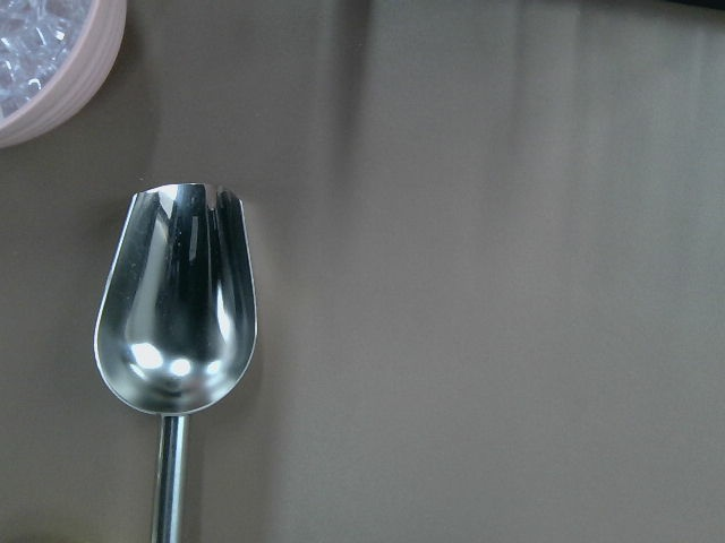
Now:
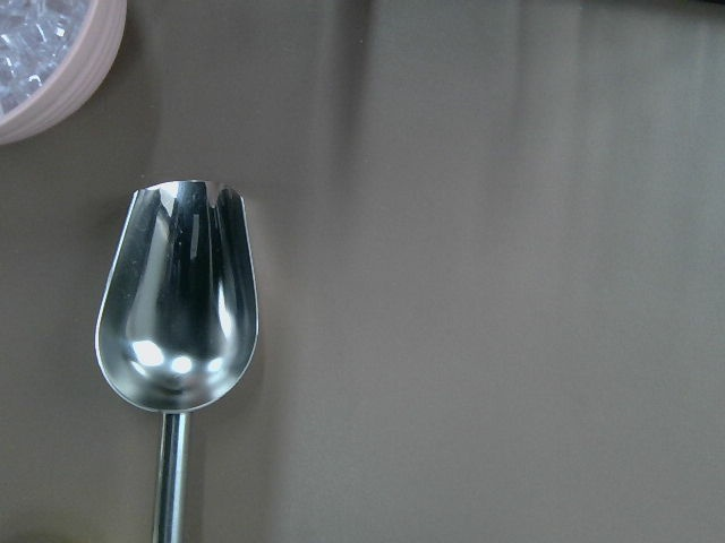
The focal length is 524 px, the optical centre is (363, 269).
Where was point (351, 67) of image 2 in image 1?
[350, 70]
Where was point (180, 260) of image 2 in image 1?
[179, 262]
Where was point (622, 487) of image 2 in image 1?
[619, 488]
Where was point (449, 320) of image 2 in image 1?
[447, 323]
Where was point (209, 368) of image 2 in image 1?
[207, 370]
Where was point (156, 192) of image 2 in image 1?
[156, 195]
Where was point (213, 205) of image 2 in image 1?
[212, 207]
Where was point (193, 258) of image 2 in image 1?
[192, 260]
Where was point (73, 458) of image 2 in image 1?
[71, 460]
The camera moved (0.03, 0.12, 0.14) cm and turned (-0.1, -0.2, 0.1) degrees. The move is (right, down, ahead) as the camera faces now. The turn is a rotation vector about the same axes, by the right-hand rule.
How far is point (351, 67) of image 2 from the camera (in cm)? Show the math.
In image 1: (350, 70)
Lens distortion: small
With the camera's turn undone = (350, 70) rotated by (0.1, 0.2, -0.1) degrees = (351, 69)
Parallax in y = 69 - 67 = 2 px, too small to triangulate
Estimated depth ≈ 35.5 cm
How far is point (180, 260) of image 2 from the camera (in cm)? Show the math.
In image 1: (179, 262)
Lens distortion: small
With the camera's turn undone = (179, 262) rotated by (0.1, 0.2, -0.1) degrees = (181, 261)
Parallax in x = 181 - 180 = 1 px, too small to triangulate
Estimated depth ≈ 33.4 cm
